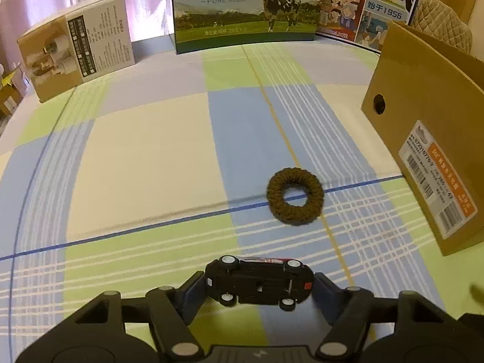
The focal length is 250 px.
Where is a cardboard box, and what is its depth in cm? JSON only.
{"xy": [458, 129], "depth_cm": 14.8}
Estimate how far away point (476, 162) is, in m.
0.137
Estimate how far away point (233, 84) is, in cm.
29.0
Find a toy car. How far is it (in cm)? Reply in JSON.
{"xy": [253, 280], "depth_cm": 14.0}
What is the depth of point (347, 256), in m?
0.183
